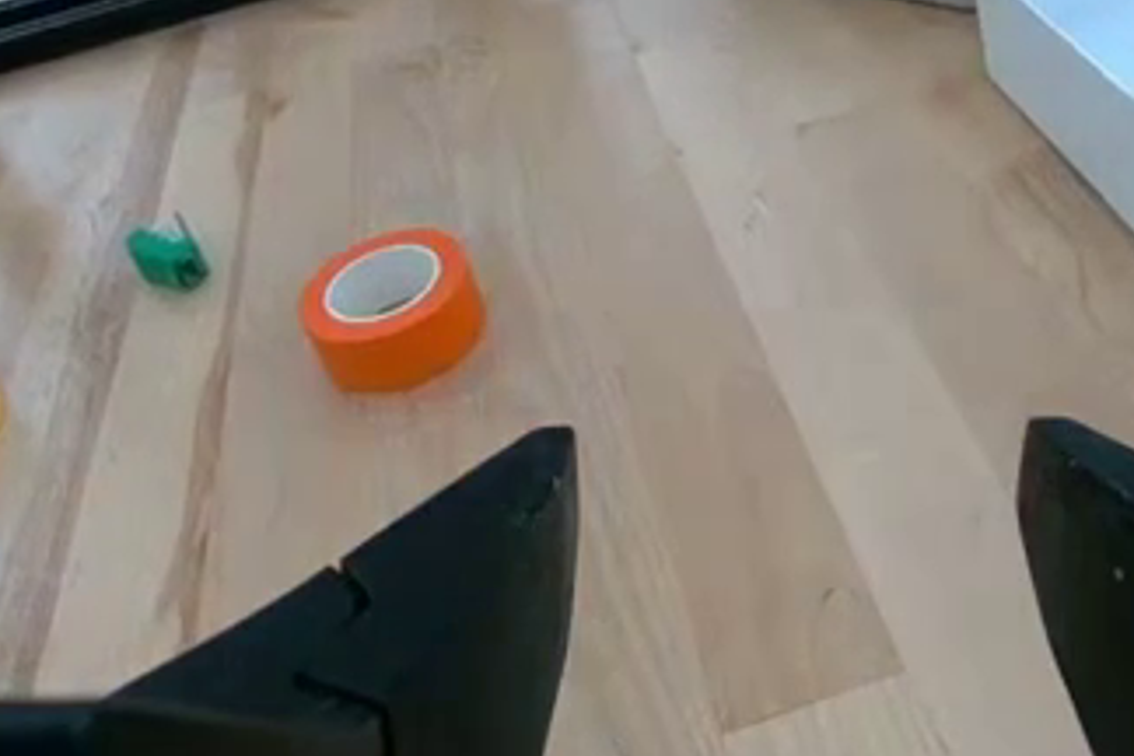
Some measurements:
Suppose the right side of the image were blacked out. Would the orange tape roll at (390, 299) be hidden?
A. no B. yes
A

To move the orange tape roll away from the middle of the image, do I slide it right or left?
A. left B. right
A

